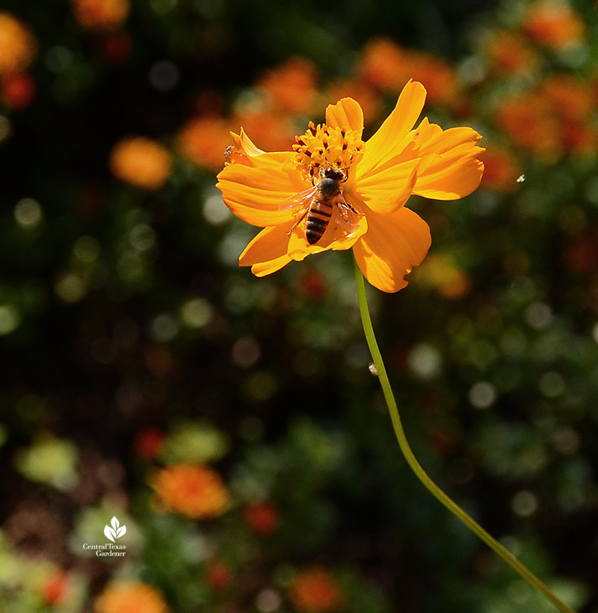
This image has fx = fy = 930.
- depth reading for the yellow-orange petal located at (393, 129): 0.154 m
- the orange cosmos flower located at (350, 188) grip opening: 0.042 m
